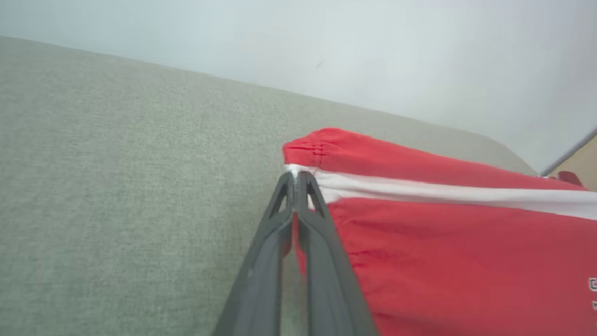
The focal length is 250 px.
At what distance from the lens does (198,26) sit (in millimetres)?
420

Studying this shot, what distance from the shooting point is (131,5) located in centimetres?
37.5

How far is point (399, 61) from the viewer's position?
0.558 meters

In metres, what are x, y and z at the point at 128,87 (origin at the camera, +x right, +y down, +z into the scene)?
(-0.162, -0.077, 0.233)

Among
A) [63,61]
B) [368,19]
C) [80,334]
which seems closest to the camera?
[80,334]

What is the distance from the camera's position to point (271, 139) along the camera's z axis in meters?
0.247

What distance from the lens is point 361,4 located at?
18.16 inches

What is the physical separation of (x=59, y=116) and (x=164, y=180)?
0.099 meters

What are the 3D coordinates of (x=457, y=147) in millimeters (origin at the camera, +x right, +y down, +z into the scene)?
(275, -36, 434)

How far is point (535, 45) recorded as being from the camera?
60.7cm

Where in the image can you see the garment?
[451, 245]

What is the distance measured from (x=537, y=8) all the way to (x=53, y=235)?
0.873 metres

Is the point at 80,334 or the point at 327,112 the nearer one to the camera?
the point at 80,334

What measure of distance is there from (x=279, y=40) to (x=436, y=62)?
372mm

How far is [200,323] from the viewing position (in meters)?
0.117

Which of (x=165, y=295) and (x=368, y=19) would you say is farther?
(x=368, y=19)

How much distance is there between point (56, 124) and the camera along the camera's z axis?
6.61 inches

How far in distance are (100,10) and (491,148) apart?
2.438ft
